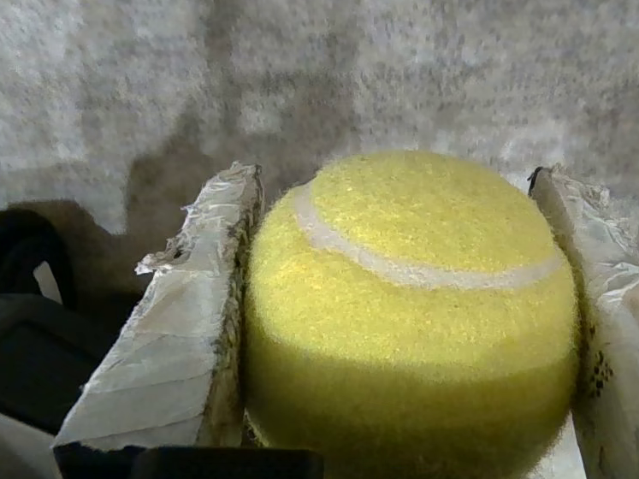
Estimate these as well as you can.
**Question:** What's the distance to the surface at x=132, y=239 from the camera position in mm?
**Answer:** 518

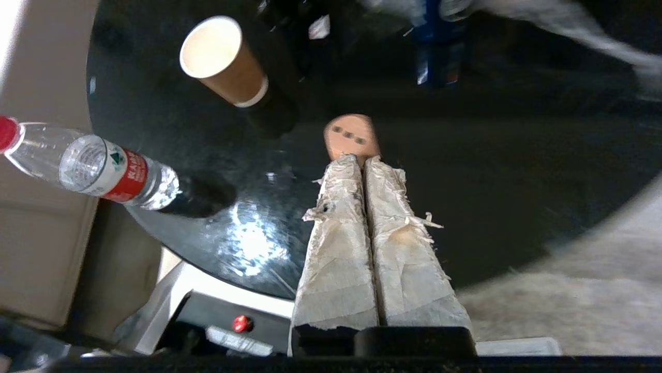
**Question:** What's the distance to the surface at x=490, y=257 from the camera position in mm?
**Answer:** 340

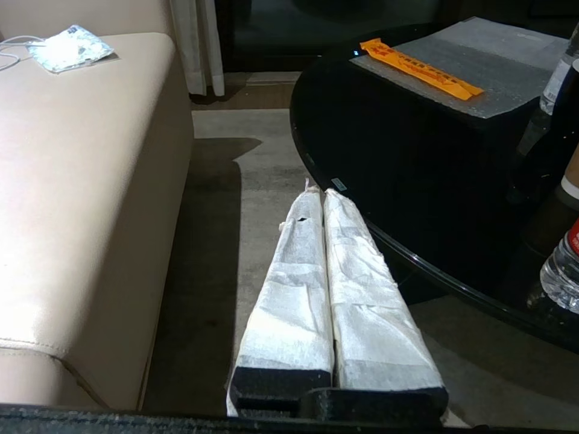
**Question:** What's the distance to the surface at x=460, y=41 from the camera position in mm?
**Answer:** 883

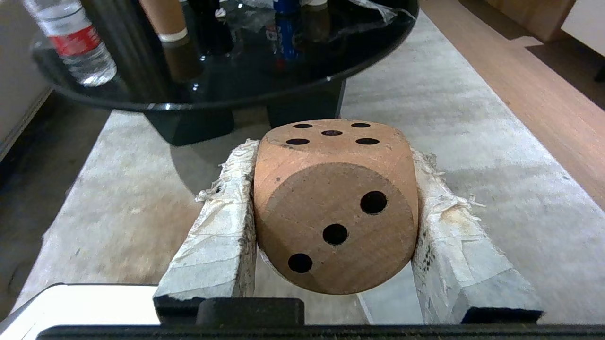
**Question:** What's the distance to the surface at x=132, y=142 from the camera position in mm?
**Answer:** 1100

